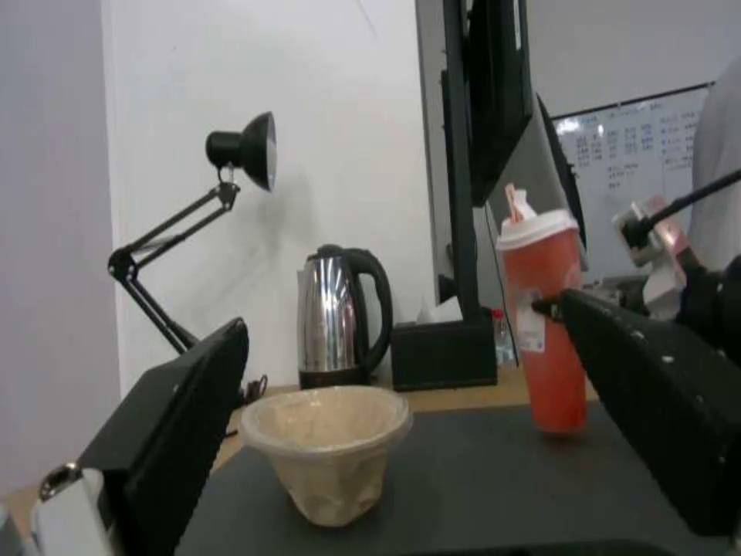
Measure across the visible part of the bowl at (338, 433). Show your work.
True size: about 13.0 cm
Edges: (279, 481), (391, 391)
Size in pixels = sqrt((391 - 279)^2 + (481 - 391)^2) = 144 px
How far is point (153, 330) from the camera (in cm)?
101.7
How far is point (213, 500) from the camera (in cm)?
39.6
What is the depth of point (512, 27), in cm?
79.7
